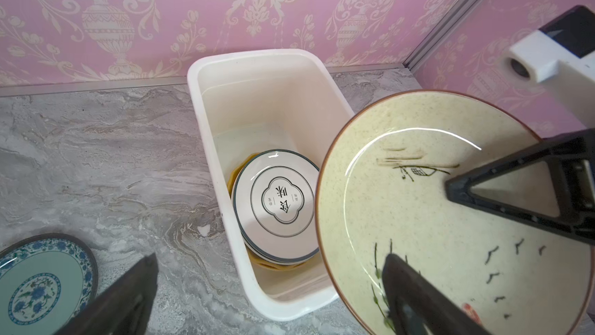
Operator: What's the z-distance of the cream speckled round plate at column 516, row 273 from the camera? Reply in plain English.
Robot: As far as I can tell, the cream speckled round plate at column 516, row 273 is 6.6 inches from the camera.
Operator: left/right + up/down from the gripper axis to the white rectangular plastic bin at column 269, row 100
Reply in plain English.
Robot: Aligning the claw with the white rectangular plastic bin at column 269, row 100 in the gripper's frame takes 0.2 inches right and 2.6 inches down.
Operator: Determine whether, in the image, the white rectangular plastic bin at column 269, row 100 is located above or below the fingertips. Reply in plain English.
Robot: The white rectangular plastic bin at column 269, row 100 appears above the fingertips in the image.
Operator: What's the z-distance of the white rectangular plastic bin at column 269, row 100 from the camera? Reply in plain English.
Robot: As far as I can tell, the white rectangular plastic bin is 18.7 inches from the camera.
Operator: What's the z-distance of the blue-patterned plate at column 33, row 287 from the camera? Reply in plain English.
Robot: As far as I can tell, the blue-patterned plate at column 33, row 287 is 12.4 inches from the camera.
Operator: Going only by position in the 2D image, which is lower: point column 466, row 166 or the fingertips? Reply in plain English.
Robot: In the 2D image, the fingertips appear lower than point column 466, row 166.
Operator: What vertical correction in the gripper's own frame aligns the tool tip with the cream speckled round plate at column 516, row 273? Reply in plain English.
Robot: In the gripper's frame, the vertical correction needed to align with the cream speckled round plate at column 516, row 273 is 2.8 inches down.
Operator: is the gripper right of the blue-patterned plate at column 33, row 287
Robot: yes
